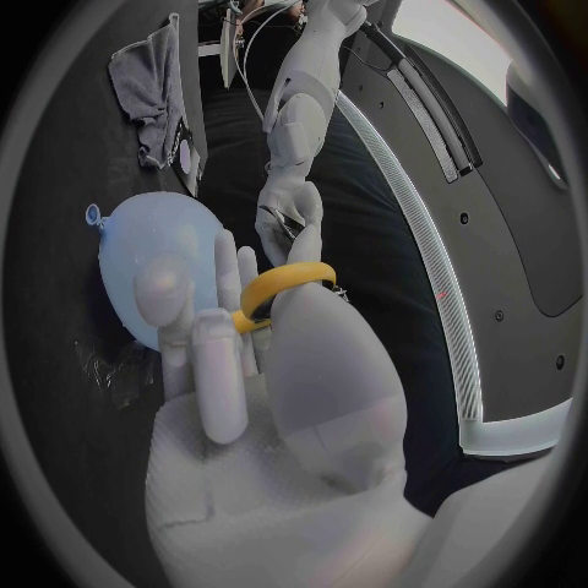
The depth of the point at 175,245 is 13.4 centimeters.
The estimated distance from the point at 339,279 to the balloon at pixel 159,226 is 90.6 centimeters.
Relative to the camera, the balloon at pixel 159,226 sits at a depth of 12.3 centimeters.
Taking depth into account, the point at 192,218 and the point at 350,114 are 267.2 centimeters apart.
